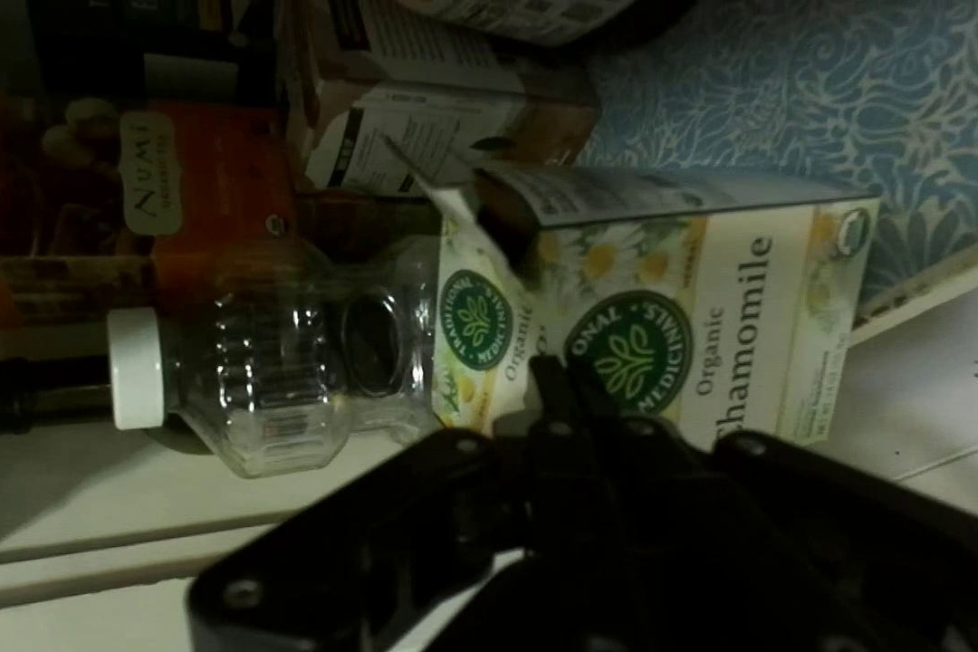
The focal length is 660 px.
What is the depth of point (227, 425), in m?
0.217
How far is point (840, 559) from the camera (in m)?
0.107
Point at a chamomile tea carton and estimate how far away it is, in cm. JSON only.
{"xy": [758, 317], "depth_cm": 18.4}
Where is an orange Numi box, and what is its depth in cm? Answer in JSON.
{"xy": [122, 196], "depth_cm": 28.1}
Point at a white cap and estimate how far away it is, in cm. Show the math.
Pixel: (137, 368)
Opposite edges: (132, 309), (140, 428)
Apparent span = sqrt((140 - 132)^2 + (428 - 309)^2) = 119 px
Real span ≈ 3.9 cm
Distance from the camera = focal length * real span / apparent span = 660 * 3.9 / 119 = 21.6 cm
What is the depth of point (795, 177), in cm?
20.4
